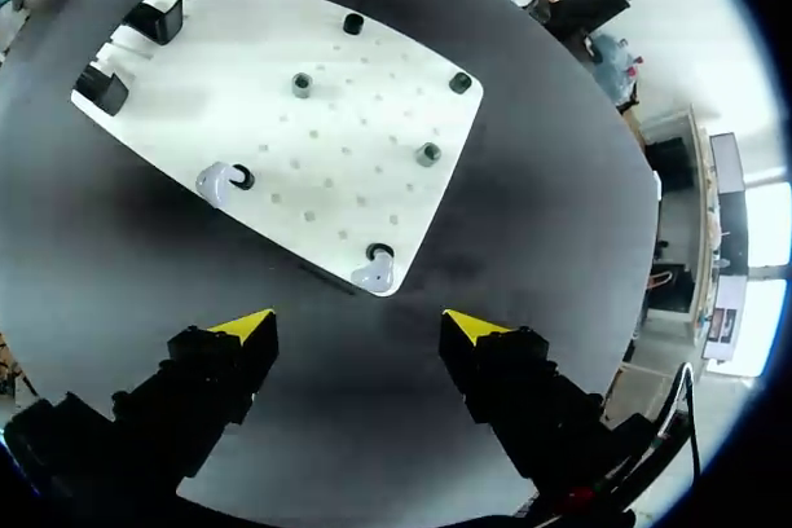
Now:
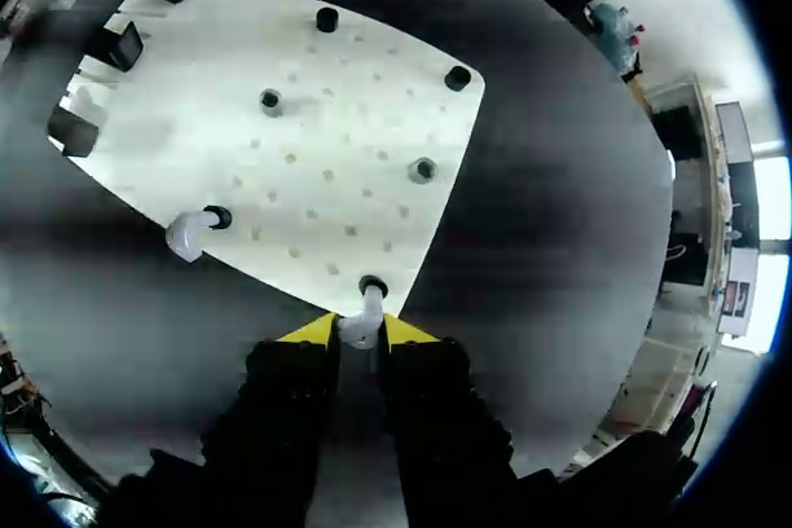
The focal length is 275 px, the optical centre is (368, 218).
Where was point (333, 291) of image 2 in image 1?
[340, 255]
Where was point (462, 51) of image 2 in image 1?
[466, 61]
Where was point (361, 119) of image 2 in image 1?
[377, 108]
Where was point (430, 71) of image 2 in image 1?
[437, 75]
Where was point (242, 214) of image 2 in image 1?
[265, 177]
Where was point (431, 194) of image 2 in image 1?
[434, 176]
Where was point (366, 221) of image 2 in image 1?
[376, 194]
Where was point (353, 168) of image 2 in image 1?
[368, 147]
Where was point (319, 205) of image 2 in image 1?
[335, 176]
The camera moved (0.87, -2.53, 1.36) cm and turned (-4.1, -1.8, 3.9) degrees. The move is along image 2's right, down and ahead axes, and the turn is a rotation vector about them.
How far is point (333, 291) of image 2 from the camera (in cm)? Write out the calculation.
Match in image 1: (340, 255)
Lens distortion: small
Without the rotation = (340, 255) rotated by (4.1, 1.8, -3.9) degrees = (351, 237)
Parallax in y = 237 − 291 = -54 px
Pixels from centre = 237 − 218 = 19 px
Depth = (focal length × move down − pixels from centre × move ahead) / parallax = (275 × (-2.53) − 19 × 1.36) / (-54) = (-695.75 − 25.84) / (-54) = -721.59 / (-54) = 13.4 cm
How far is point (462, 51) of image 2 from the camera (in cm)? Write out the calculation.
Match in image 1: (466, 61)
Lens distortion: too large to triangulate
Depth ≈ 14.9 cm
